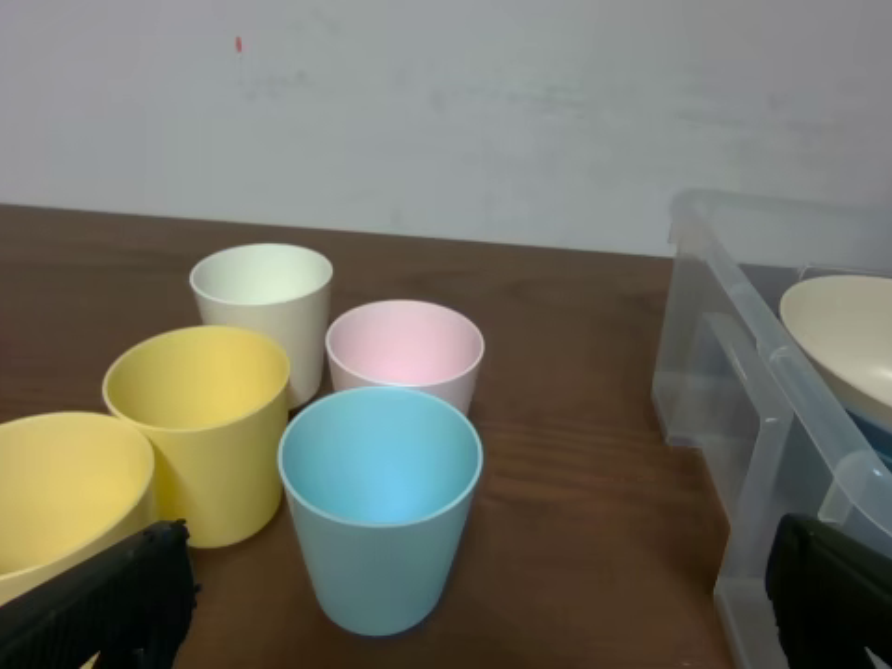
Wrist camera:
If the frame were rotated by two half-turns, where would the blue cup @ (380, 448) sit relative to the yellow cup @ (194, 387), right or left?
right
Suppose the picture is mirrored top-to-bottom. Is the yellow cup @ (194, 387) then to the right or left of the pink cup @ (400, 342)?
left
